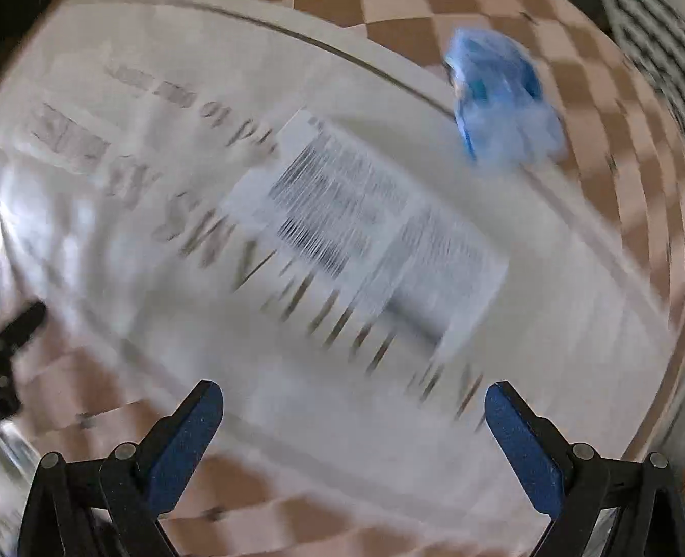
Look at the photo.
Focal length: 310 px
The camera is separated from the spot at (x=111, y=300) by 14 centimeters.
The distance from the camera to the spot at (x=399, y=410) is 15 centimeters.
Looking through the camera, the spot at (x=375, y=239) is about 14 centimeters away.
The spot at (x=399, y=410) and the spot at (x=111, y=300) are 17 centimeters apart.
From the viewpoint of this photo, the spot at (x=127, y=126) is 14 centimeters away.
